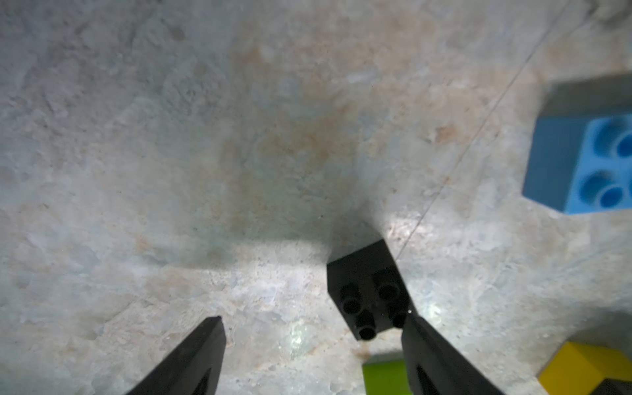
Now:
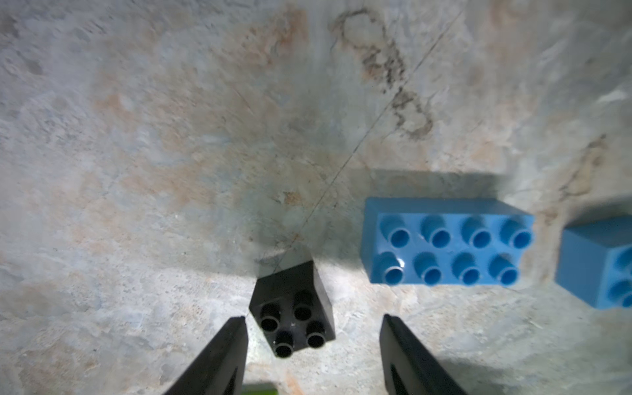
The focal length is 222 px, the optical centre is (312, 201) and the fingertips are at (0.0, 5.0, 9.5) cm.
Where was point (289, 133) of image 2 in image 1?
[447, 52]
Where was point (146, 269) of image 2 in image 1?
[281, 239]
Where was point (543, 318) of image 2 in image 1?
out of view
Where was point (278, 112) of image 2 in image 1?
[435, 28]
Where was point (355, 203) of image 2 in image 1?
[522, 127]
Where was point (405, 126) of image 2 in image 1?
[598, 13]
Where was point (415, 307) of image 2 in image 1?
[587, 249]
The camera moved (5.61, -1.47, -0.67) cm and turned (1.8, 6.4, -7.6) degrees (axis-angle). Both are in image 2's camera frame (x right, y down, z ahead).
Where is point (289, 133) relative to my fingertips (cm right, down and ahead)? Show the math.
Same point in image 1: (447, 52)
Lens distortion: small
Corrected for the turn = (447, 52) rotated by (-1.8, -6.4, 7.6) degrees = (429, 87)
Disparity in x = 429 − 289 = 140 px
Pixels from centre = 429 − 312 = 117 px
Depth = (focal length × move right − pixels from centre × move ahead) / disparity = (222 × 5.61 − 117 × (-0.67)) / 140 = (1245.42 − (-78.39)) / 140 = 1323.81 / 140 = 9.5 cm
Right of the camera ≈ -1.0 cm
Down from the camera ≈ -2.7 cm
Offset = (right, down, depth) − fingertips = (-1.0, -2.7, 9.5) − (0.0, 5.0, 9.5) = (-1.0, -7.7, 0.0) cm
Is that point where the fingertips would close? no
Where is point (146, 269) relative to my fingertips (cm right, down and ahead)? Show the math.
Same point in image 1: (281, 239)
Lens distortion: small
Corrected for the turn = (281, 239) rotated by (-1.8, -6.4, 7.6) degrees = (250, 241)
Disparity in x = 250 − 146 = 104 px
Pixels from centre = 250 − 312 = -62 px
Depth = (focal length × move right − pixels from centre × move ahead) / disparity = (222 × 5.61 − (-62) × (-0.67)) / 104 = (1245.42 − 41.54) / 104 = 1203.88 / 104 = 11.6 cm
Right of the camera ≈ -8.7 cm
Down from the camera ≈ 3.3 cm
Offset = (right, down, depth) − fingertips = (-8.7, 3.3, 11.6) − (0.0, 5.0, 9.5) = (-8.7, -1.7, 2.1) cm
Is that point where the fingertips would close? no
